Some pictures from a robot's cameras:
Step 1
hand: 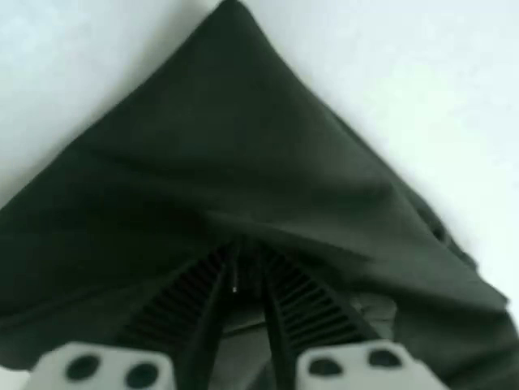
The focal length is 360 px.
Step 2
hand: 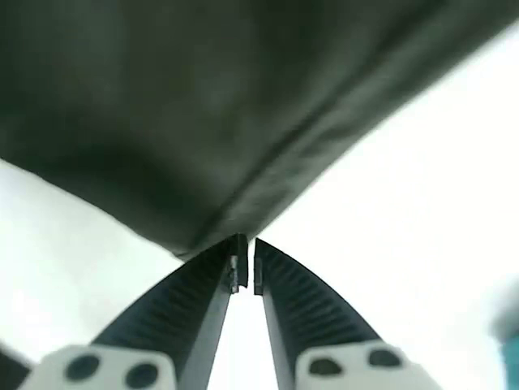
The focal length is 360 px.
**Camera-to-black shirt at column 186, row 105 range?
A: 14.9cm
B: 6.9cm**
A: 14.9cm

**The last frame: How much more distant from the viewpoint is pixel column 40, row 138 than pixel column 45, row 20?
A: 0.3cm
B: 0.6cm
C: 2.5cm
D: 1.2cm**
C: 2.5cm

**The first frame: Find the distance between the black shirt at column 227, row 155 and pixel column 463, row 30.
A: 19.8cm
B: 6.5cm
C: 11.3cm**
C: 11.3cm

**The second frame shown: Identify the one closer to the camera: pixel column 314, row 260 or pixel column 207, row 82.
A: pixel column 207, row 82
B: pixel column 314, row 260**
A: pixel column 207, row 82

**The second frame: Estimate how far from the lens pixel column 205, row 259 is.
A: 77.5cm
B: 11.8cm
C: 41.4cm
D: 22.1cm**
B: 11.8cm

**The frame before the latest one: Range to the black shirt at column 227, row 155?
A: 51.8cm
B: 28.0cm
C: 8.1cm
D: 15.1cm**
D: 15.1cm

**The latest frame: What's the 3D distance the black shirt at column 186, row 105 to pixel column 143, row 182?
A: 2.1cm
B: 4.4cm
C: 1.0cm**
B: 4.4cm

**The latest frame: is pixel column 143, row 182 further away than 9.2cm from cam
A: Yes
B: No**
A: Yes

